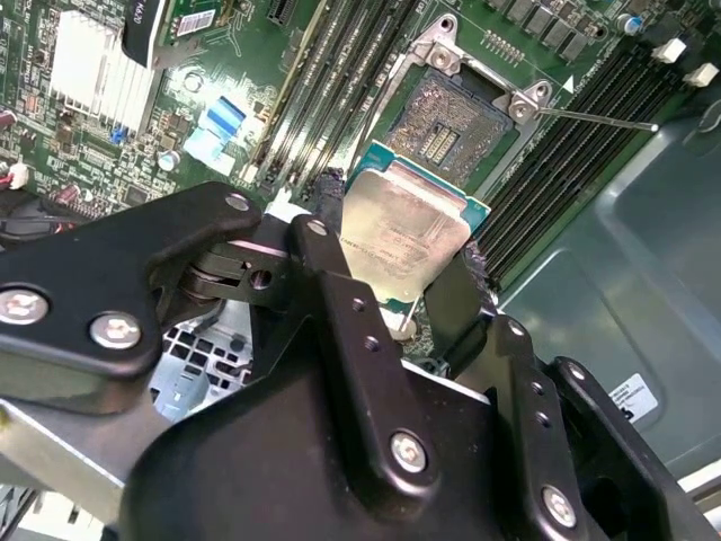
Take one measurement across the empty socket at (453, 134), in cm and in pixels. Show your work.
Real size ≈ 5.0 cm
Endpoints: (407, 103), (487, 156)
Size in the image = √((487 - 407)² + (156 - 103)²) = 96 px
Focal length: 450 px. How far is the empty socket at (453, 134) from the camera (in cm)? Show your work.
Depth = focal length × real size / size in the image = 450 × 5.0 / 96 = 23.4 cm
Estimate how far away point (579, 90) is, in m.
0.213
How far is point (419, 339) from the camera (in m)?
0.307
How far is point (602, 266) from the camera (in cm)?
21.9
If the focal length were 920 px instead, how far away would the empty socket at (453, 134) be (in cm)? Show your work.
Depth = focal length × real size / size in the image = 920 × 5.0 / 96 = 47.9 cm
